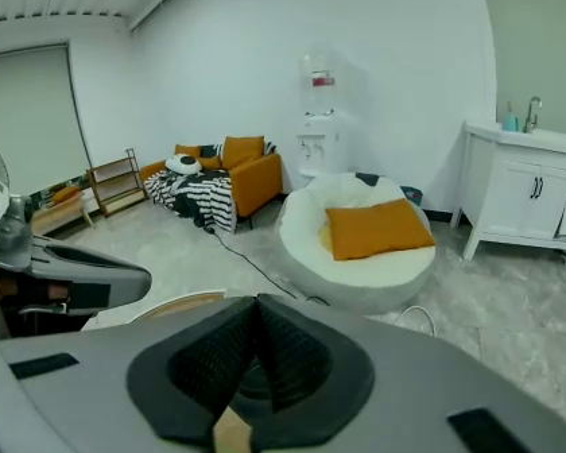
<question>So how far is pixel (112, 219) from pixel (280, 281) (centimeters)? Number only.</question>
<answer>241.4</answer>
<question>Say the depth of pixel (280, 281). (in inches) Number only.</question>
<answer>48.1</answer>
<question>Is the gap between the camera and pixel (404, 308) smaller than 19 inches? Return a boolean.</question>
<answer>false</answer>
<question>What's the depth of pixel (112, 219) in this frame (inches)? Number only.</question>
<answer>84.4</answer>
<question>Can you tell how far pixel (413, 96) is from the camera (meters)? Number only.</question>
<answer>1.180</answer>
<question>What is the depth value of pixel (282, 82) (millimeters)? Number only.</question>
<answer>1519</answer>
